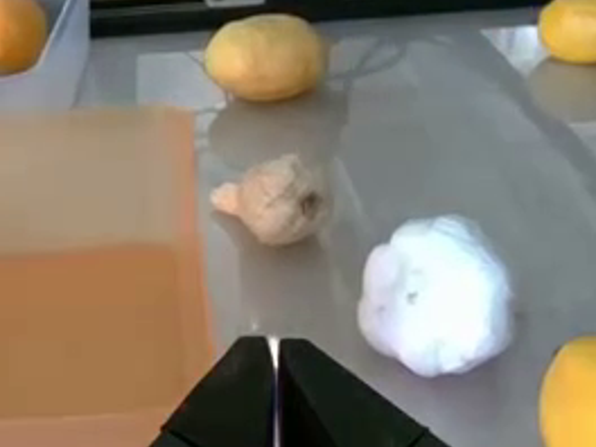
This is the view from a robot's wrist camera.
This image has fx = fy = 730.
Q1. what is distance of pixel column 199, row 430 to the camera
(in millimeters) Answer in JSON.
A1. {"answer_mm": 72}

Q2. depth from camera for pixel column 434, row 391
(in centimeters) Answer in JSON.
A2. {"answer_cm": 26.6}

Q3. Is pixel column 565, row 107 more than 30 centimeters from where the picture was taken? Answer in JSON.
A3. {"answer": true}

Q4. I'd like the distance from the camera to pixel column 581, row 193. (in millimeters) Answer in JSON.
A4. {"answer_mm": 385}

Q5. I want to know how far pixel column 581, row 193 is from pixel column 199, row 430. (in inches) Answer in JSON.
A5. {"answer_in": 13.7}

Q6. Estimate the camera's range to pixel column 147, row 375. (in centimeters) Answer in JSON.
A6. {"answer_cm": 26.8}

